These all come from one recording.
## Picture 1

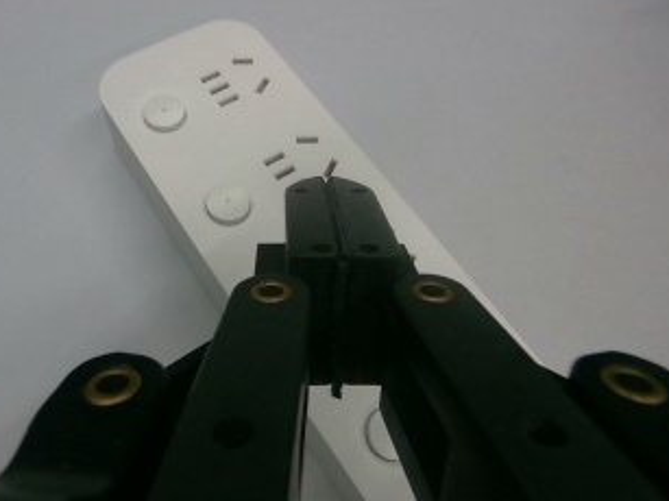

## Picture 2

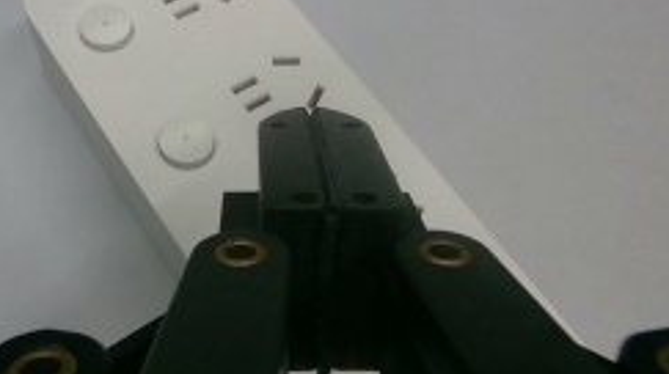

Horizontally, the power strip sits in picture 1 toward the left.
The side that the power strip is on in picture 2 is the left.
